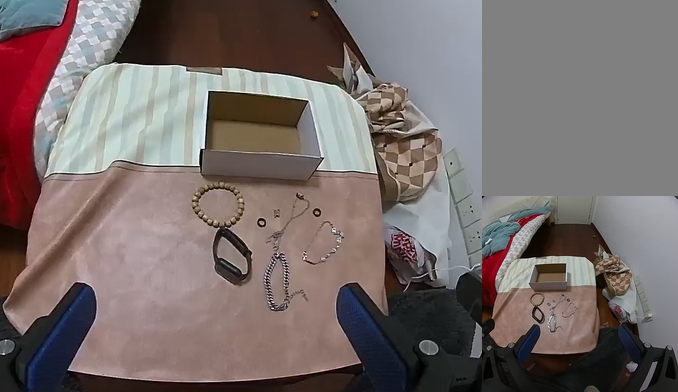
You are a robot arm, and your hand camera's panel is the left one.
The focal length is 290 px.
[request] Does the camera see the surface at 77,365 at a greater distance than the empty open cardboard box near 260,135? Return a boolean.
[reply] False
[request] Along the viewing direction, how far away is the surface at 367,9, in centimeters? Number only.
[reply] 119.2
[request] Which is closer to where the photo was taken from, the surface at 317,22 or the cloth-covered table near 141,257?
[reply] cloth-covered table near 141,257
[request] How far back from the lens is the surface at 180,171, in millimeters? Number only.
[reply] 452
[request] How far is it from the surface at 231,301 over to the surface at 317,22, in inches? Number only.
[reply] 69.5
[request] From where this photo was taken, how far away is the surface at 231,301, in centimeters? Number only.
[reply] 37.9
